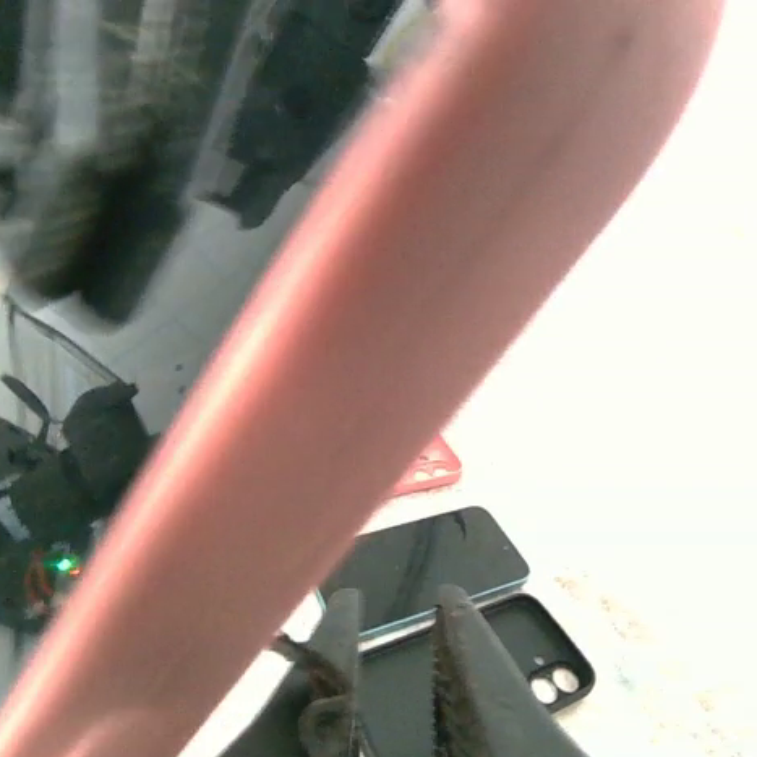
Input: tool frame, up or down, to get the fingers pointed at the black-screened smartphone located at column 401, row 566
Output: down
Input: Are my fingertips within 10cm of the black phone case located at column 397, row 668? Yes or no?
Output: No.
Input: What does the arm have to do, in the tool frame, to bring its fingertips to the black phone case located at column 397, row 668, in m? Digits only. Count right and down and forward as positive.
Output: (0.002, 0.234, 0.190)
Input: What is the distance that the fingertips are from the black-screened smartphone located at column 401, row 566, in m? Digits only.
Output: 0.336
